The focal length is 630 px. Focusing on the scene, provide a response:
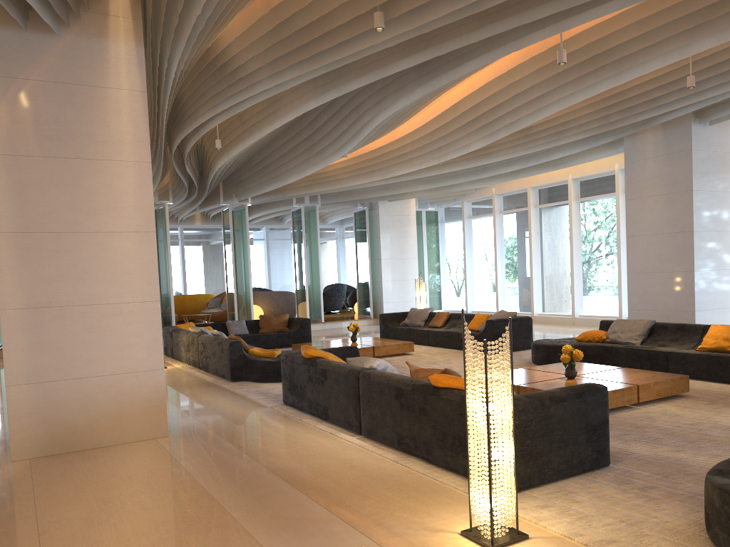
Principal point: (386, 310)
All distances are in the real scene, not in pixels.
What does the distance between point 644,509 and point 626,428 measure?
1.88m

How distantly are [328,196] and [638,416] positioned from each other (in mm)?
13079

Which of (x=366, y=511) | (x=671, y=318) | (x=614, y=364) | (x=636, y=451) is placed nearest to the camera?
(x=366, y=511)

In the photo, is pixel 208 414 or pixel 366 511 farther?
pixel 208 414

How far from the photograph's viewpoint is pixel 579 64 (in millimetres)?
7531

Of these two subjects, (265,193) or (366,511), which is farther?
(265,193)

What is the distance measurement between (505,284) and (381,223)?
3901 mm

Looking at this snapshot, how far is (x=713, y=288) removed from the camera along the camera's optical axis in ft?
33.0

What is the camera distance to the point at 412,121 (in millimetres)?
11101

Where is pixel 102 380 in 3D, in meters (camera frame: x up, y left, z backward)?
(-0.62, 2.48, -5.52)

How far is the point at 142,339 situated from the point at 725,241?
899cm

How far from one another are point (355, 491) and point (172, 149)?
7.87 metres

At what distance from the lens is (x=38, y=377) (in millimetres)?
5264

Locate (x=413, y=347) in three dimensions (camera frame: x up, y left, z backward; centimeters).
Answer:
(-66, -45, -1092)

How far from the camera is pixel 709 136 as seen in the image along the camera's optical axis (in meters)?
9.92

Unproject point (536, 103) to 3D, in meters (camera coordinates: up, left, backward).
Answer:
(2.84, -2.05, -8.68)

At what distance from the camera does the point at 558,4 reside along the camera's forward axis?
5210mm

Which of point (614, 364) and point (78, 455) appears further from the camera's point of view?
point (614, 364)

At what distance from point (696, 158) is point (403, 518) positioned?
8508 mm

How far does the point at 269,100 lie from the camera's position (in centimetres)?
843

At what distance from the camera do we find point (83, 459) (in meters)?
5.15

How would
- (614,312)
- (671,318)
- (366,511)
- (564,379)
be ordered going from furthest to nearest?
1. (614,312)
2. (671,318)
3. (564,379)
4. (366,511)

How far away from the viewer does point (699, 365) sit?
287 inches
